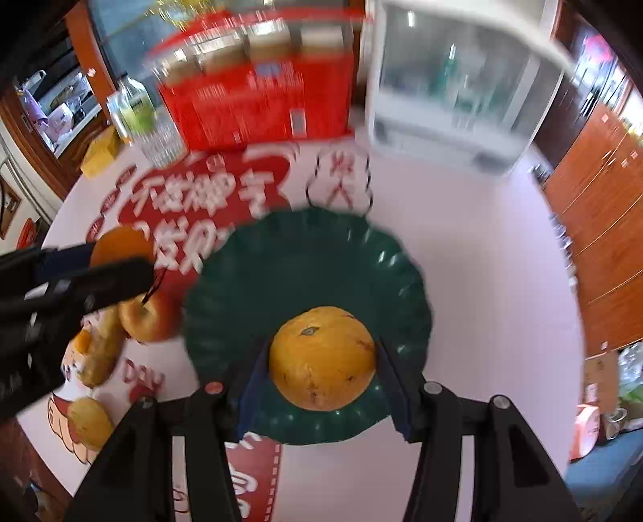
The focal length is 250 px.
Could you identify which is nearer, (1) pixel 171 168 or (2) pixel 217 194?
(2) pixel 217 194

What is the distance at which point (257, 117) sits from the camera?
0.297 meters

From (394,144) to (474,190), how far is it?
14.4 cm

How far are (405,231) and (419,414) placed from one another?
0.816ft

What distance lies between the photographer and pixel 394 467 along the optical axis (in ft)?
0.592

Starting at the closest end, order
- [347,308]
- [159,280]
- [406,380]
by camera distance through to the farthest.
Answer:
[406,380] → [347,308] → [159,280]

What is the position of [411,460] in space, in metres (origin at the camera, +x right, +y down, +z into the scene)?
(0.089, 0.184, 0.183)

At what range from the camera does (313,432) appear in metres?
0.179

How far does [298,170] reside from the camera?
1.077 ft

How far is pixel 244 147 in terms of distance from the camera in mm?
354

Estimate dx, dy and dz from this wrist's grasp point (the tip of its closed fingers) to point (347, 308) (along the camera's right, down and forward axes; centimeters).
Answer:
(2.4, -0.5, 10.7)

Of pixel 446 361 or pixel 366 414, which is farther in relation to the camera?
pixel 446 361

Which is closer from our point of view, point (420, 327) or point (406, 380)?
point (406, 380)

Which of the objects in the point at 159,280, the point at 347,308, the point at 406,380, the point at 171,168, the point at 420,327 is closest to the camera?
the point at 406,380

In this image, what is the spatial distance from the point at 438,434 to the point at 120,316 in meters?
0.279

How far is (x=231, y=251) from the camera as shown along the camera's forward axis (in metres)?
0.252

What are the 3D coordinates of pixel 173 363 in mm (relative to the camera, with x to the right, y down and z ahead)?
(-165, 97, 223)

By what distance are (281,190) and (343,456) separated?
324 mm

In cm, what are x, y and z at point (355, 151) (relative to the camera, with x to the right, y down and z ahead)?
(5.1, -19.4, 34.4)

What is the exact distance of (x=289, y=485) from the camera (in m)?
0.175

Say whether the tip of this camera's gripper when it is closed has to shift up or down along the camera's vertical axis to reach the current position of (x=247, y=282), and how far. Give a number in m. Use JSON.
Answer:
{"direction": "up", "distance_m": 0.030}

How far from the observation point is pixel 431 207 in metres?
0.299

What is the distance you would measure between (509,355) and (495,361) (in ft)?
0.080

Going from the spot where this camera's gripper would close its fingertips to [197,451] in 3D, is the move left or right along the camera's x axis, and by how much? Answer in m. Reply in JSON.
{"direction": "left", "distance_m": 0.036}

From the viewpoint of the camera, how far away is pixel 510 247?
0.903 ft

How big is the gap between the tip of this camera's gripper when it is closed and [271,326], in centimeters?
11.6
